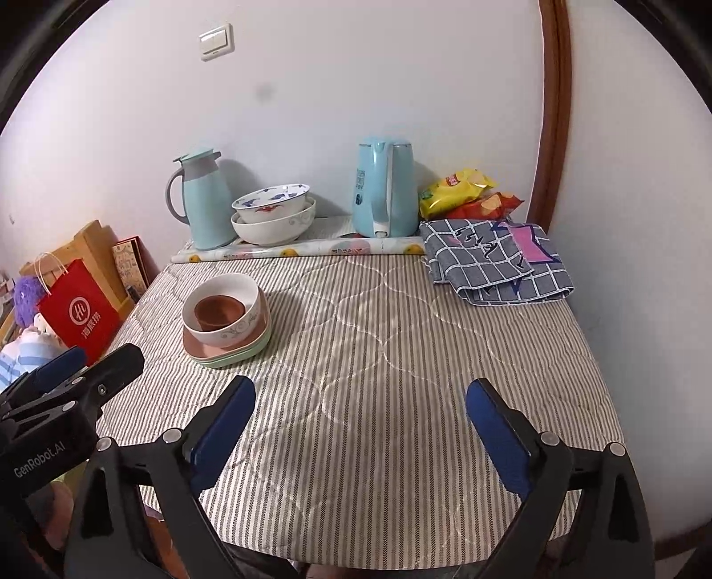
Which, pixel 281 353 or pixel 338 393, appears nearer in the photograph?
pixel 338 393

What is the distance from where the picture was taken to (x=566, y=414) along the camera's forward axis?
0.869ft

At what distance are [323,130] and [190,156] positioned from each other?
1.020 feet

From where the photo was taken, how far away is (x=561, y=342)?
1.142ft

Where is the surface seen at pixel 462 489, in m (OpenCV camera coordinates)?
(0.105, 0.195, 0.225)

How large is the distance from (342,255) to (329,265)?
38 mm

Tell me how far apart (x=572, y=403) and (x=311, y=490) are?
348 mm

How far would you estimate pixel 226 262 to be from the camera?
55.0 cm

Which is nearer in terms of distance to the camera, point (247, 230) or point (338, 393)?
point (338, 393)

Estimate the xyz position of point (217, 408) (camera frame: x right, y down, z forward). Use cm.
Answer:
(-5.3, 3.9, 8.5)

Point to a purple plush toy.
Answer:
[25,294]

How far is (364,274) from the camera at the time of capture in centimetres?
49.0

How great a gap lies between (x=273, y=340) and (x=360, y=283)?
7.00 inches

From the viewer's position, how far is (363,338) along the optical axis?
0.38 meters

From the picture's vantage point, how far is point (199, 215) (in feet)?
1.76

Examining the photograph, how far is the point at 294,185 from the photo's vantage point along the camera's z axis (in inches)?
23.98

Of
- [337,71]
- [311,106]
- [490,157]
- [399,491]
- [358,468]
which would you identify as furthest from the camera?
[490,157]

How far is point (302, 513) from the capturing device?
216mm
